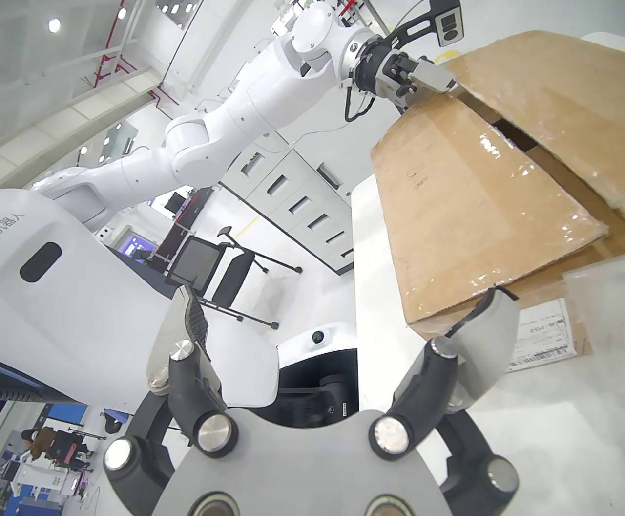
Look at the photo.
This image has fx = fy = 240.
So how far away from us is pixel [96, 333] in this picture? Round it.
It's about 0.33 metres away.

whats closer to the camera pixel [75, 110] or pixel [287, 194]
Pixel [287, 194], it seems.

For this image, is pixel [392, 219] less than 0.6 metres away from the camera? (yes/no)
Yes.

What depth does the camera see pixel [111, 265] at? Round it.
Estimated at 0.38 metres.

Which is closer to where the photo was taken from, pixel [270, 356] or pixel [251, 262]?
The nearer one is pixel [270, 356].

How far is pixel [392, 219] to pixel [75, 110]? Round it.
Just about 5.55 metres.

